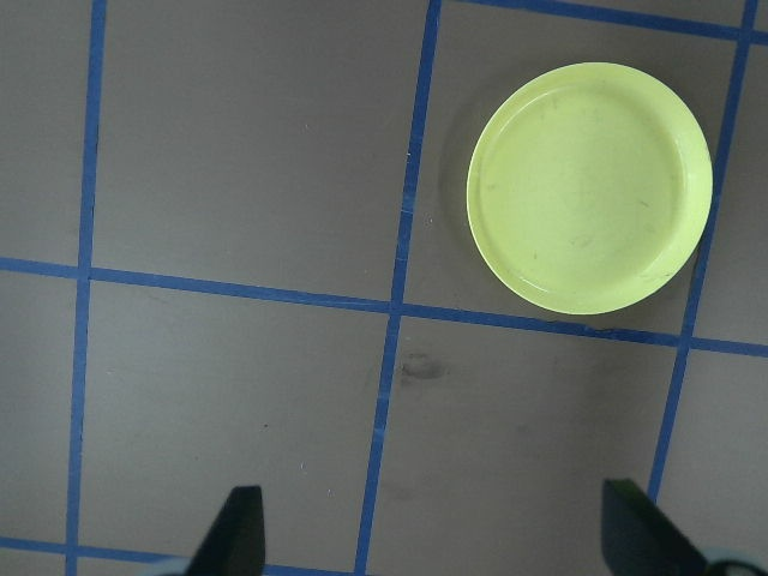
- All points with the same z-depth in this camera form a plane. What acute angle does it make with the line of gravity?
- 81 deg
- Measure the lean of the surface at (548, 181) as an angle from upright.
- 90 deg
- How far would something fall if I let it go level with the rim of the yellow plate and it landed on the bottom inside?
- 1.2 cm
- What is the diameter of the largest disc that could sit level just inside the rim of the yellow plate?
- 17.7 cm
